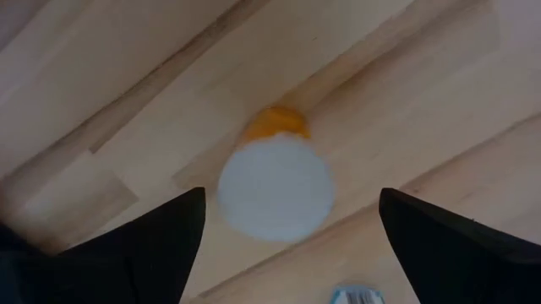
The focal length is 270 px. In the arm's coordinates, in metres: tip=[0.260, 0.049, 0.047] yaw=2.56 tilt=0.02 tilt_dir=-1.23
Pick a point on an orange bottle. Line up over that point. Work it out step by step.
Orange bottle: pixel (276, 181)
Where the gripper would land: (297, 201)
Gap right in the image ≈ -0.009 m
Gap up in the image ≈ 0.011 m
Image right, in the arm's axes = (cos(yaw), sin(yaw)) = (cos(2.56), sin(2.56)) = (-0.836, 0.549)
Image up, in the arm's axes = (-sin(yaw), cos(yaw)) = (-0.549, -0.836)
Move = gap right × image right + gap up × image up = -0.009 × (-0.836, 0.549) + 0.011 × (-0.549, -0.836) = (0.001, -0.014) m
Goal = tip + move = (0.260, 0.049) + (0.001, -0.014) = (0.261, 0.035) m
Length of the move = √(0.001² + (-0.014)²) = 0.014 m
Lined up to begin with (within 0.02 m)? 0.014 < 0.02, so yes
